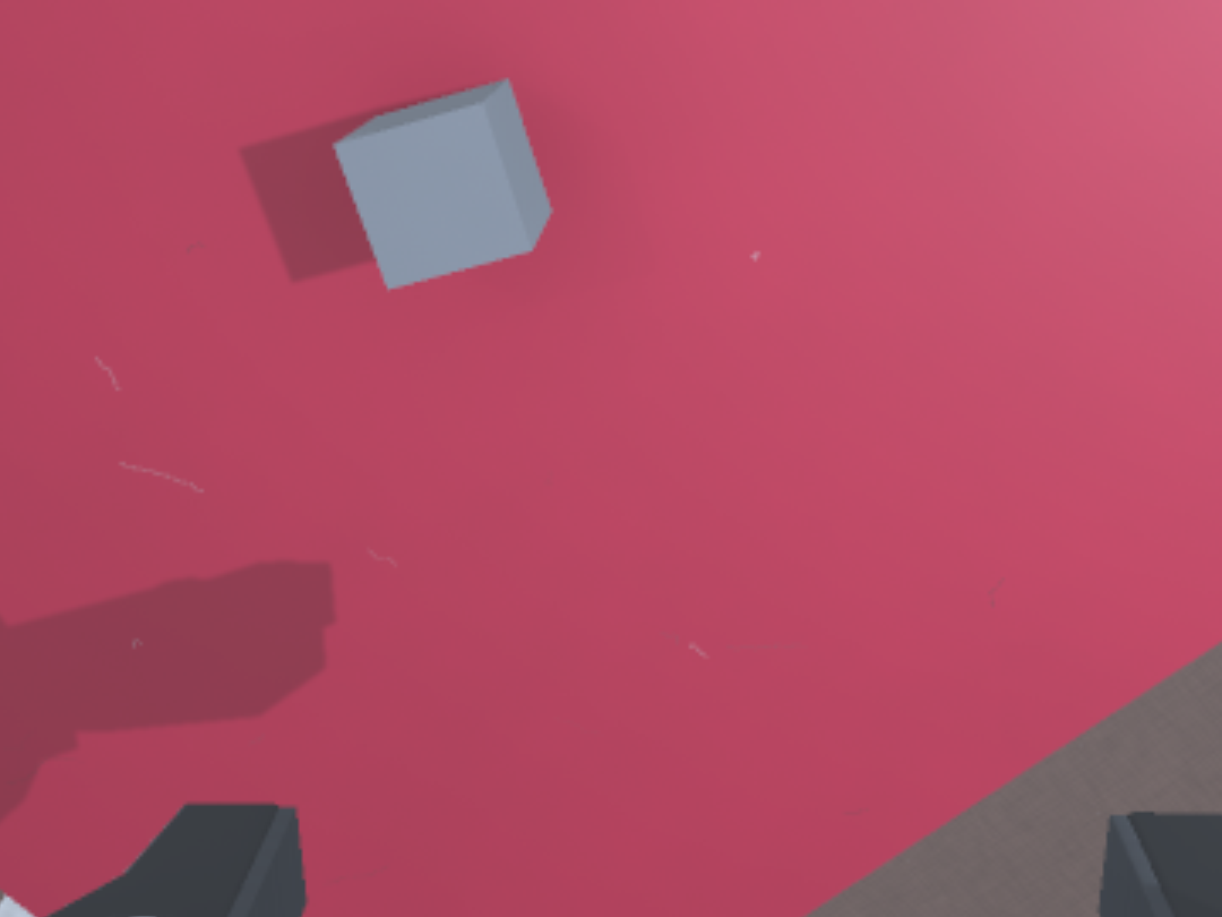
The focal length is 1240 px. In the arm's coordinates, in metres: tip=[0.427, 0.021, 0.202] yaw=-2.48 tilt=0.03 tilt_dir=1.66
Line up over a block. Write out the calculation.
Block: pixel (446, 185)
Where the gripper would land: (711, 361)
Gap right in the picture: about -0.045 m
Gap up in the picture: about 0.041 m
Picture right, in the arm's axes = (cos(yaw), sin(yaw)) = (cos(-2.48), sin(-2.48)) = (-0.789, -0.614)
Picture up, in the arm's axes = (-sin(yaw), cos(yaw)) = (0.614, -0.789)
Move = gap right * picture right + gap up * picture up = -0.045 * (-0.789, -0.614) + 0.041 * (0.614, -0.789) = (0.061, -0.005) m
Goal = tip + move = (0.427, 0.021) + (0.061, -0.005) = (0.488, 0.016) m
Distance to move = sqrt(0.061^2 + (-0.005)^2) = 0.061 m
Lined up before the move (within 0.02 m)? 0.061 >= 0.02, so no
